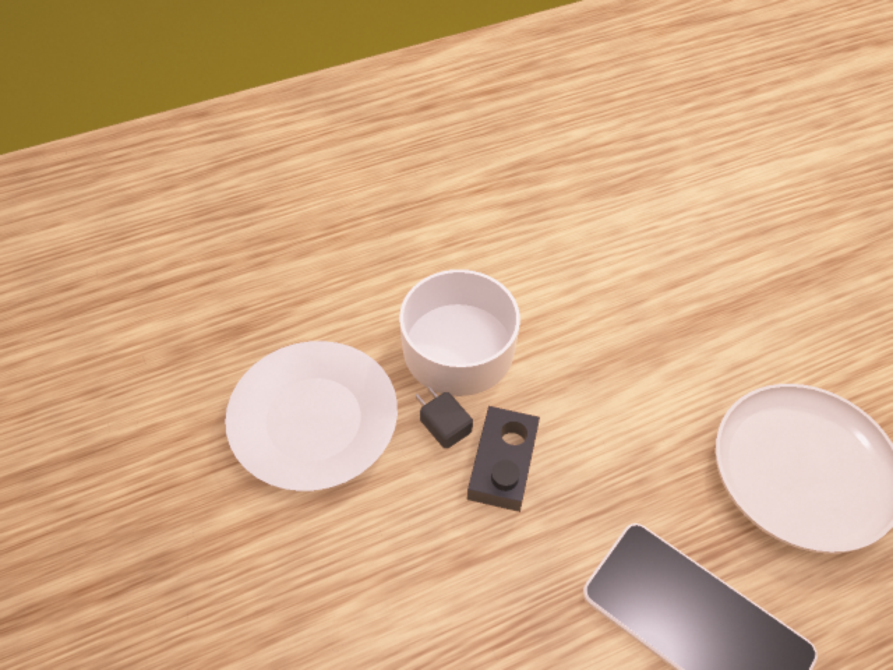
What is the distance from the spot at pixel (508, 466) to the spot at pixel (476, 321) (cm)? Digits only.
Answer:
16.4
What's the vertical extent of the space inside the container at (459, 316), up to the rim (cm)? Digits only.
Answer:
4.6
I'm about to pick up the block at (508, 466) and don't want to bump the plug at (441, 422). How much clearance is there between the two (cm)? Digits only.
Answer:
0.9
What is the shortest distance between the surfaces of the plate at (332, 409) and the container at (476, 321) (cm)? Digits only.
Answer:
2.2
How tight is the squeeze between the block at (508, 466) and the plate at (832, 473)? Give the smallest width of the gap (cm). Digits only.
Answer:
14.5
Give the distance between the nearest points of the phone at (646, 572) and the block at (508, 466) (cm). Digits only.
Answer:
7.3
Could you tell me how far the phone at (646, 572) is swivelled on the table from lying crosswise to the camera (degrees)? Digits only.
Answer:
39
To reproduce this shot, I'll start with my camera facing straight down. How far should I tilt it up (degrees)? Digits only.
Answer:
35
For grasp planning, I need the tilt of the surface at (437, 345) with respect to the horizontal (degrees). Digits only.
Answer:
0
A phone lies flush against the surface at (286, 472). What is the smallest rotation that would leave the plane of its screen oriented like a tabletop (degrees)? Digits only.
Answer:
19
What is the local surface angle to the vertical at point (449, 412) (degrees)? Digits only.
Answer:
90
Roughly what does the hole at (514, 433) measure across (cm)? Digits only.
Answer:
2.2
